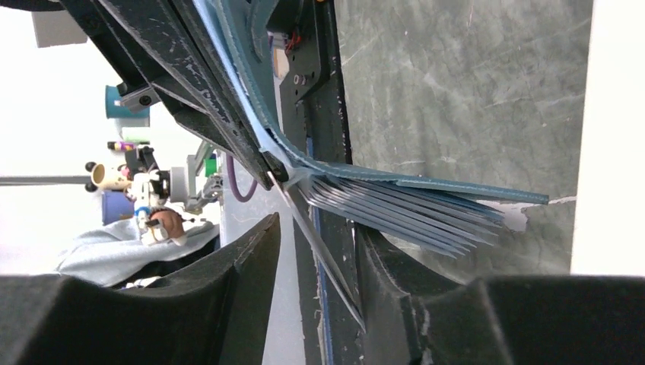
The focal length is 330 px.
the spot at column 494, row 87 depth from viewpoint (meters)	0.164
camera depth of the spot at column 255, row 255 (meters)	0.102
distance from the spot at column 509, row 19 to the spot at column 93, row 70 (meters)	2.949
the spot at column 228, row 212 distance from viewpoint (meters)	0.676
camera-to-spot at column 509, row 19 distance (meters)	0.156
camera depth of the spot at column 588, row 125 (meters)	0.083
